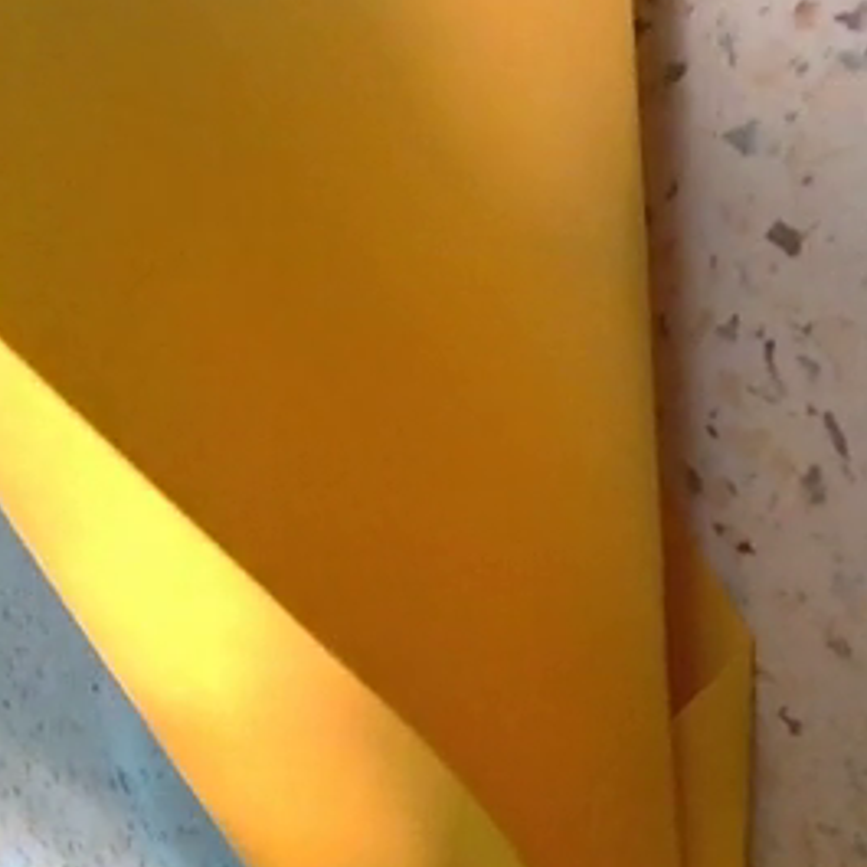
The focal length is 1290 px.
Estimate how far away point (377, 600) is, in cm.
8.6
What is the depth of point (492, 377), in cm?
9.0
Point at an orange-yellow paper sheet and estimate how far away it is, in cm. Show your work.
Position in the image: (230, 197)
Opposite edges: (14, 521), (632, 99)
Apparent size = sqrt((632 - 14)^2 + (521 - 99)^2) = 748 px
Real size ≈ 5.2 cm
Distance from the camera = focal length * real size / apparent size = 1290 * 5.2 / 748 = 9.0 cm
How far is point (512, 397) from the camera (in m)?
0.090
